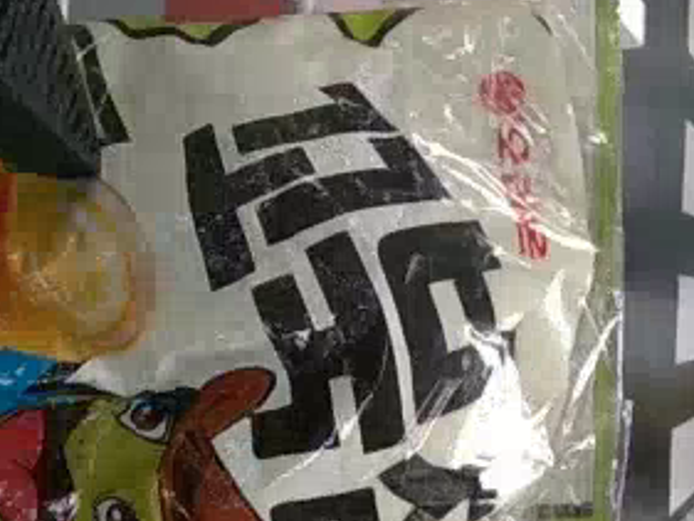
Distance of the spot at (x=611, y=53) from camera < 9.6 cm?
No
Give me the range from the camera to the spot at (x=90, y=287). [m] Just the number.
0.170
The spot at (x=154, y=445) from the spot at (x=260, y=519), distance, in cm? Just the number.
2.2
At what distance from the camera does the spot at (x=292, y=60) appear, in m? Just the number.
0.178
